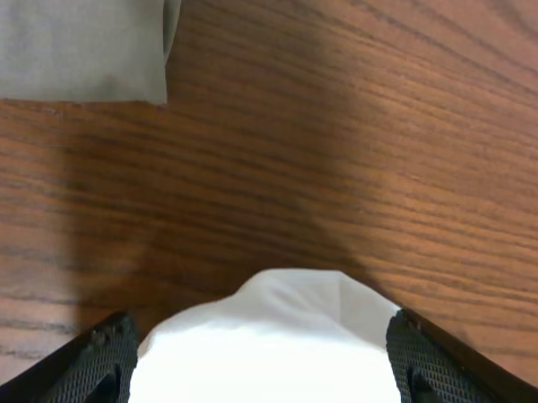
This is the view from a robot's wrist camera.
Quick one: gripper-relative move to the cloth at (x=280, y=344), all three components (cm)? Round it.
1 centimetre right, then 4 centimetres down, then 3 centimetres forward

